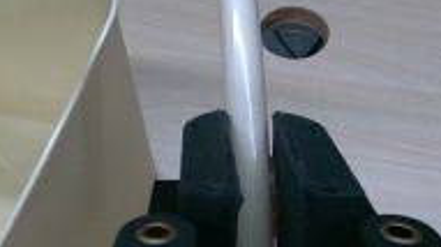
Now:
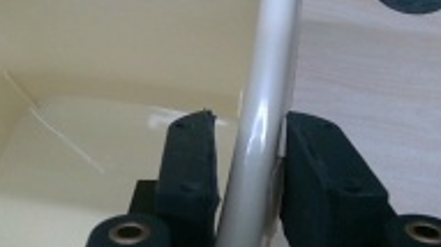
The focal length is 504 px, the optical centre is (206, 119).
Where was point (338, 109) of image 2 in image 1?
hidden
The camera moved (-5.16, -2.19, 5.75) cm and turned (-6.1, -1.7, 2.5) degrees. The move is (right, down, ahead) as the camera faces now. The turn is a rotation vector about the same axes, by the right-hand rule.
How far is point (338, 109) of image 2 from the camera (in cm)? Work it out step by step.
Match in image 1: hidden, so can't triangulate
Estimated depth ≈ 26.3 cm
